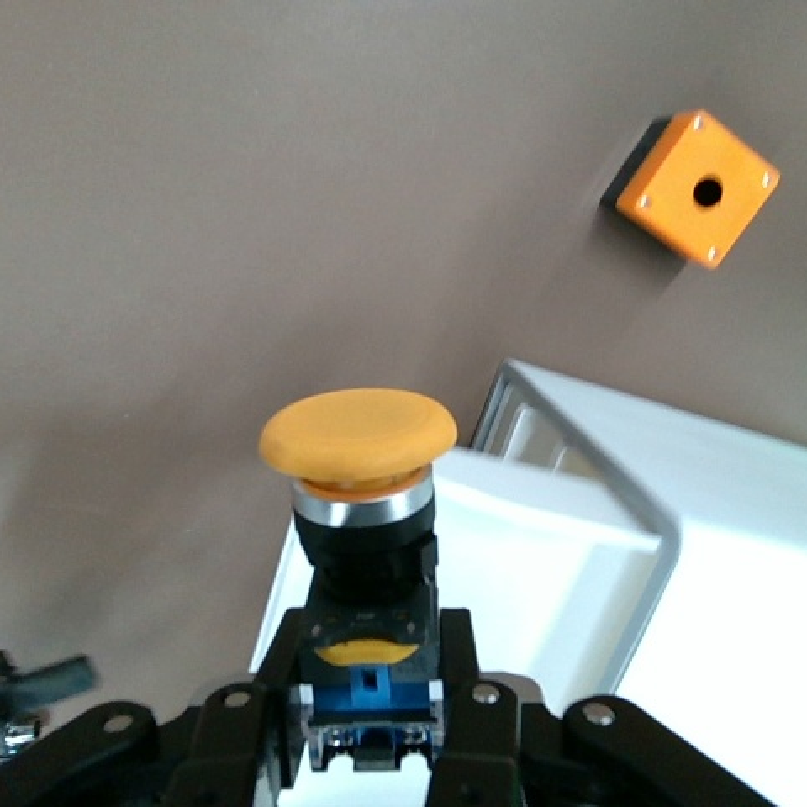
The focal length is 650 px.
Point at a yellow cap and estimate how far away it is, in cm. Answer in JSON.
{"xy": [350, 436], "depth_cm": 12.6}
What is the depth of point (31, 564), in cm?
54.2
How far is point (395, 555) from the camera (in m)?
0.131
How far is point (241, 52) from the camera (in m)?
0.428
